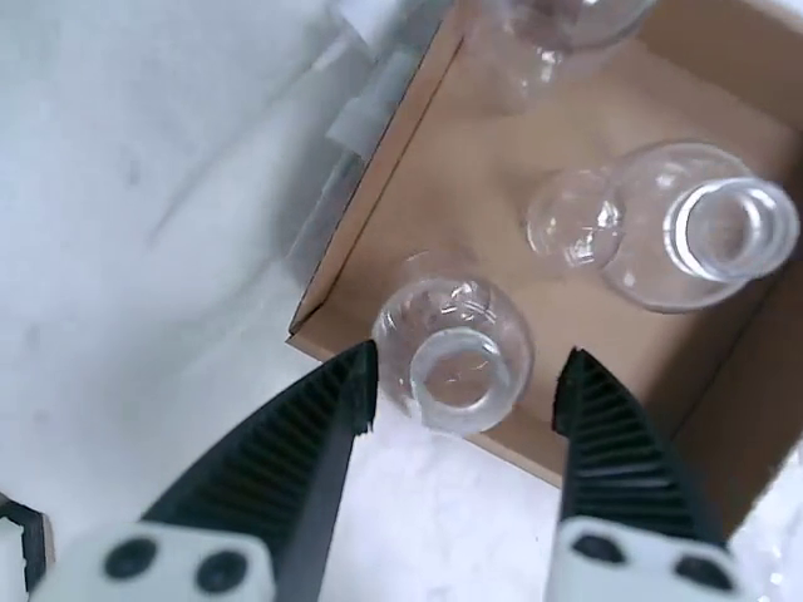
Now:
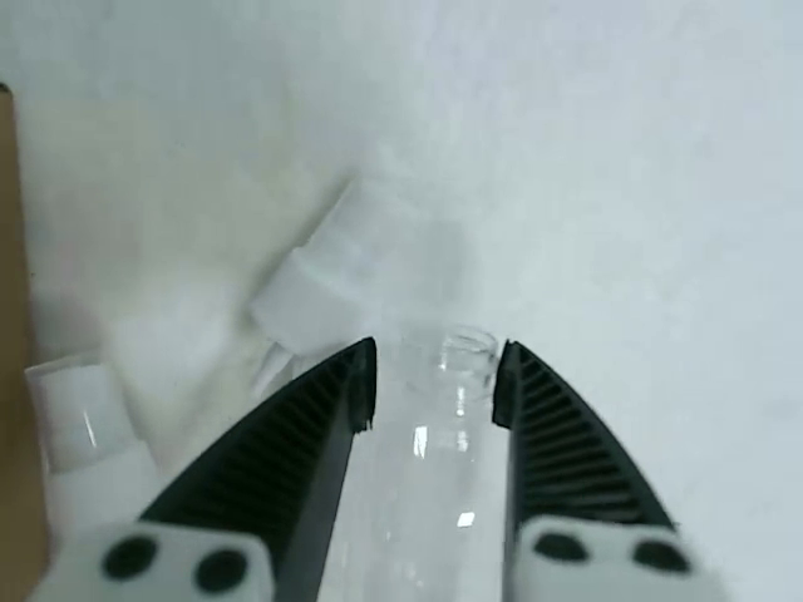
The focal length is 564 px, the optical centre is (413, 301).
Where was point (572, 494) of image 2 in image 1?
on the gripper
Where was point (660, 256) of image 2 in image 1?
out of view
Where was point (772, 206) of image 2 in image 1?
out of view
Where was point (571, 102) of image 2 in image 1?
out of view
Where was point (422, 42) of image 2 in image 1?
out of view
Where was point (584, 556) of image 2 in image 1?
on the gripper
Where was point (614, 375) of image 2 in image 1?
out of view
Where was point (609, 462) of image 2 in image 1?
on the gripper
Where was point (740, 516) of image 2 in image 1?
out of view
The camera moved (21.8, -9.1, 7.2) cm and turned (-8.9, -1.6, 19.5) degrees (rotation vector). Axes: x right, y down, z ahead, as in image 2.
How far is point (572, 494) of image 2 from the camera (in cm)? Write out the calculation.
Same point in image 1: it moves with the camera, so can't triangulate
Depth ~ 8.8 cm
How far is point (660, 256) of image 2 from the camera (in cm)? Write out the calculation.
Same point in image 1: out of view, so can't triangulate
Depth ~ 14.8 cm
